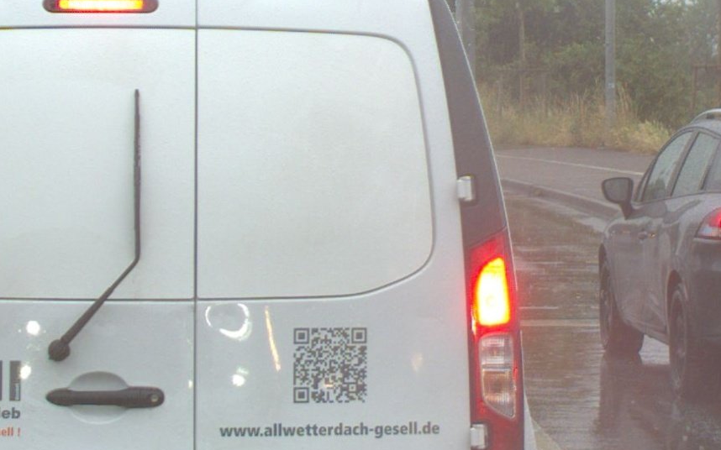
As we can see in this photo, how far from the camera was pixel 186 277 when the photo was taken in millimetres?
5744

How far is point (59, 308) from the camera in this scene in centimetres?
576

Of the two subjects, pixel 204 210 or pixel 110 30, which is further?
pixel 110 30

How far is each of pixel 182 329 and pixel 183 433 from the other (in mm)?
206

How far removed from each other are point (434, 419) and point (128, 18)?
3.35ft

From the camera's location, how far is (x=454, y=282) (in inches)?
231

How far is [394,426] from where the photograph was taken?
5.80 metres

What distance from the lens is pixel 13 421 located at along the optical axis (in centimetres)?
572

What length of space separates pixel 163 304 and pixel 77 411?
275mm

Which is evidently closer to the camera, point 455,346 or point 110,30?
point 455,346

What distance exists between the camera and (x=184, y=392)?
5.76 metres

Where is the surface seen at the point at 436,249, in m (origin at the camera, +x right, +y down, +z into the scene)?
(0.15, 0.05, 5.79)

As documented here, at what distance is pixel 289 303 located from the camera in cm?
579

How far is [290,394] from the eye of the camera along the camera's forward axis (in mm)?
5779

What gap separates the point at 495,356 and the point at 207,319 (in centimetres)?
60

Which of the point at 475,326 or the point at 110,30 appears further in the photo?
the point at 110,30

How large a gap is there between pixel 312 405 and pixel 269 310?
207 millimetres

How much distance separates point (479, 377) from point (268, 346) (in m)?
0.43

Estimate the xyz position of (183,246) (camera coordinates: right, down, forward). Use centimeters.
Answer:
(-35, 4, 576)

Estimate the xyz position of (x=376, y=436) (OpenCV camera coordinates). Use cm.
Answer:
(3, 43, 584)

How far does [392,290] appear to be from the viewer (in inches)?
227
